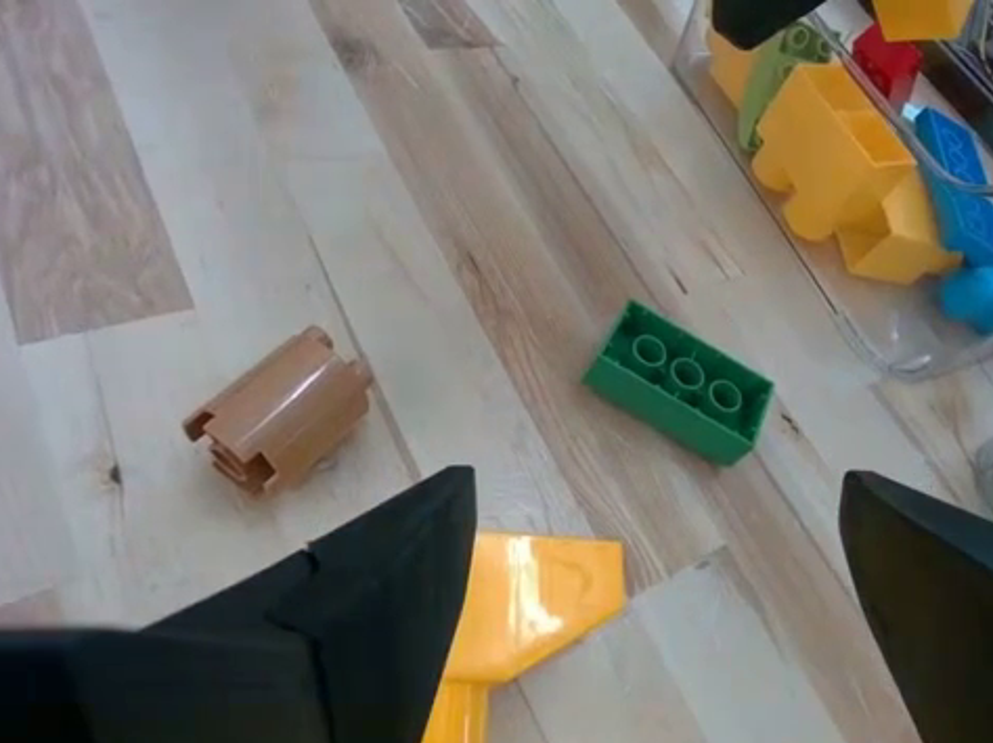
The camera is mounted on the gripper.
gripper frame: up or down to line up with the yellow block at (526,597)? It's down.
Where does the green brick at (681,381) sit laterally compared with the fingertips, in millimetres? Best guess: 21 mm to the right.
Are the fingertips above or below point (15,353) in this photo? The fingertips appear below point (15,353) in the photo.
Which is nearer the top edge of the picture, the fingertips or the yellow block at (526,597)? The fingertips are closer to the top edge than the yellow block at (526,597).
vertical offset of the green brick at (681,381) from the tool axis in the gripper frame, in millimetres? It's 35 mm down.
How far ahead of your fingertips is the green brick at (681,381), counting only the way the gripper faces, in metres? Roughly 0.144 m ahead of the tips.
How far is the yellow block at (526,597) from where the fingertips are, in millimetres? Something like 84 mm.
